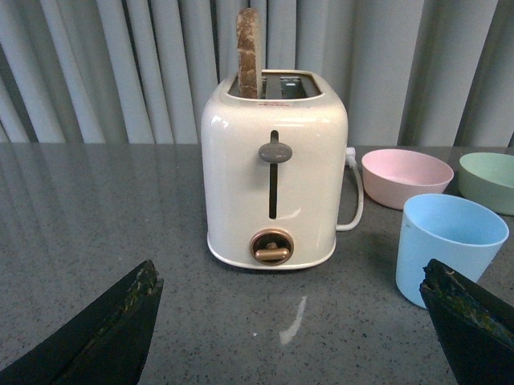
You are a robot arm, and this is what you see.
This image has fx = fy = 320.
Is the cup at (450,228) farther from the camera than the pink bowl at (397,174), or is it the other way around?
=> pink bowl
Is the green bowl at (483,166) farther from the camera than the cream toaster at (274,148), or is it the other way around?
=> green bowl
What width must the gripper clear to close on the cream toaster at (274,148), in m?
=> 0.114
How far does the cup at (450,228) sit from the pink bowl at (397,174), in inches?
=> 8.0
